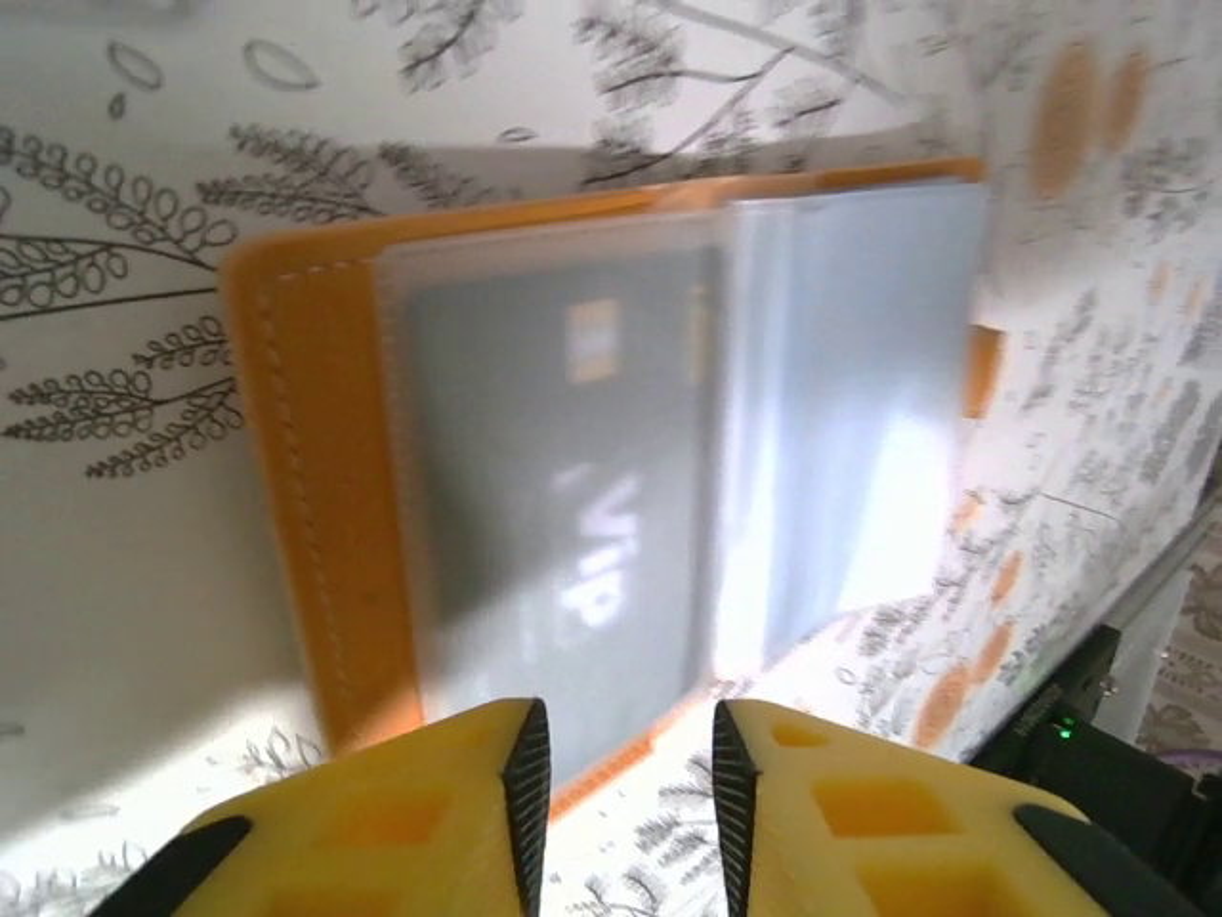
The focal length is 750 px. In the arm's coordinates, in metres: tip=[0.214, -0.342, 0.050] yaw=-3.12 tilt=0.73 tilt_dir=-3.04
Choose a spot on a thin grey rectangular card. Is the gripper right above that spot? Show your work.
Thin grey rectangular card: at (564, 478)
Spot straight below the gripper: (516, 642)
Gap right in the picture: about 0.011 m
Gap up in the picture: about 0.024 m
Picture right, in the arm's axes = (cos(yaw), sin(yaw)) = (cos(-3.12), sin(-3.12)) = (-1.000, -0.022)
Picture up, in the arm's axes = (-sin(yaw), cos(yaw)) = (0.022, -1.000)
Move = gap right * picture right + gap up * picture up = 0.011 * (-1.000, -0.022) + 0.024 * (0.022, -1.000) = (-0.010, -0.024) m
Goal = tip + move = (0.214, -0.342) + (-0.010, -0.024) = (0.204, -0.366) m
Distance to move = sqrt((-0.010)^2 + (-0.024)^2) = 0.026 m
Lined up (within 0.02 m)? 0.026 >= 0.02, so no
